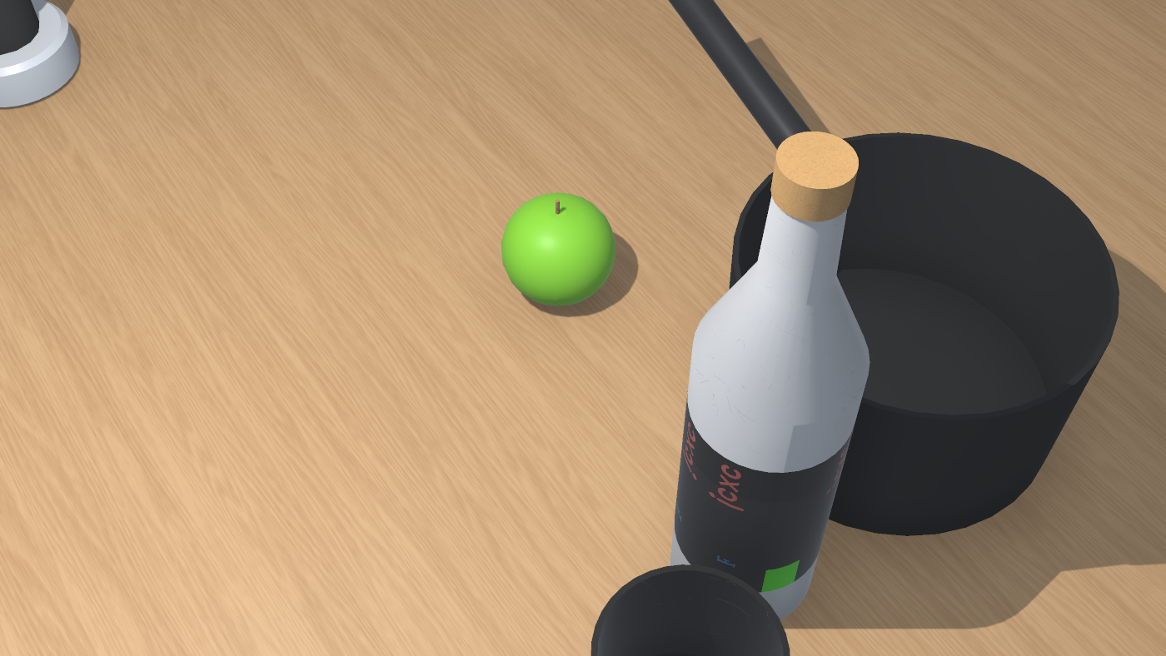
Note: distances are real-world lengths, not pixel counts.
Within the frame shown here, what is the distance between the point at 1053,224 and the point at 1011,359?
0.10m

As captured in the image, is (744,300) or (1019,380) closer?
(744,300)

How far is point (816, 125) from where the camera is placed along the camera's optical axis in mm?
940

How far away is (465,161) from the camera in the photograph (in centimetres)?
91.7

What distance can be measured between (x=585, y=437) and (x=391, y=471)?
11.2cm

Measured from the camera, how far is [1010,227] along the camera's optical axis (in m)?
0.78

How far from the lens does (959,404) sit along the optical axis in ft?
2.58

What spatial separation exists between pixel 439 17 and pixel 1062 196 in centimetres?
49.1

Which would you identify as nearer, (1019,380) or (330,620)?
(330,620)

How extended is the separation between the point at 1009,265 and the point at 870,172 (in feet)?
0.33

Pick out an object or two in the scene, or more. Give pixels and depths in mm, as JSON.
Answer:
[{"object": "bottle", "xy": [775, 389], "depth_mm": 547}]

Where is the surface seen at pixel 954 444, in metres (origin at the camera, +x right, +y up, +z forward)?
(0.182, -0.057, 0.661)

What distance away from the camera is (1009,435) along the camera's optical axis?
663 millimetres

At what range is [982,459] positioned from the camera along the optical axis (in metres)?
0.68

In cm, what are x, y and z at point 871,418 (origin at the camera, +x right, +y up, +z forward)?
(14.1, -4.4, 65.5)

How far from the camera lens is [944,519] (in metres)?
0.72

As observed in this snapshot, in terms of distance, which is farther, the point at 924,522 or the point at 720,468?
the point at 924,522

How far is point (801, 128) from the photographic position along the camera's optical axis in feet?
2.52
